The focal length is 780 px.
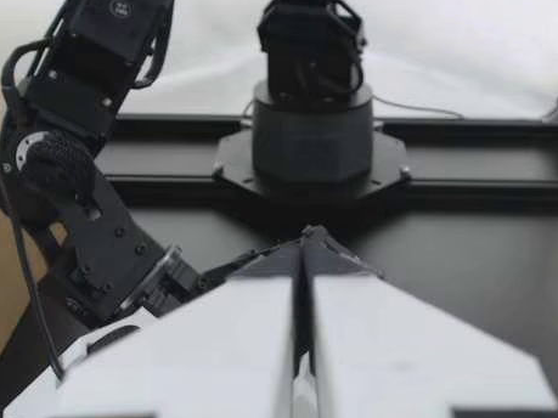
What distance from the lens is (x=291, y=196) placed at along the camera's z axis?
732mm

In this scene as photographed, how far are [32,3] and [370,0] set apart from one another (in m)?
0.401

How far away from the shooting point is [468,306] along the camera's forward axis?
608 mm

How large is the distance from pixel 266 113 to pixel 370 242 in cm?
16.2

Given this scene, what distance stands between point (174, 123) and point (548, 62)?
1.515 feet

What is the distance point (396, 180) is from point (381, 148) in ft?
0.238

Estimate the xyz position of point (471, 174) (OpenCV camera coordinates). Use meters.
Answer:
(0.201, -0.036, 0.807)

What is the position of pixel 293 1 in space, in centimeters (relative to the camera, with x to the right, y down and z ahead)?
(1.2, -17.3, 65.1)

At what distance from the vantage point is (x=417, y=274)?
650 millimetres

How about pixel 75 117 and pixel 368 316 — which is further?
pixel 75 117

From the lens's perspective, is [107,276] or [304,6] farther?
[304,6]

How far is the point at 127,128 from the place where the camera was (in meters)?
0.924

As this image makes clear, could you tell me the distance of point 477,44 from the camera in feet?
3.179

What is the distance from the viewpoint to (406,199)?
0.765m

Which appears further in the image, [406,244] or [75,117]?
[406,244]

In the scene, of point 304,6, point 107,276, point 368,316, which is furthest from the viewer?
point 304,6

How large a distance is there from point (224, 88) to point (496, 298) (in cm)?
52.7

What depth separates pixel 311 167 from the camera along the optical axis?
748 mm

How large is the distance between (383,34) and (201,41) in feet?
0.762

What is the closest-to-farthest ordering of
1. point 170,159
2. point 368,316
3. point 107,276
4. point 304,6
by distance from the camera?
1. point 368,316
2. point 107,276
3. point 304,6
4. point 170,159

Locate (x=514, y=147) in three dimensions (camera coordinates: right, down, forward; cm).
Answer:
(26.6, -7.0, 86.7)

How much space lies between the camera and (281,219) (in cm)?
73.7

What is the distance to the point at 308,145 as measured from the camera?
73.8cm
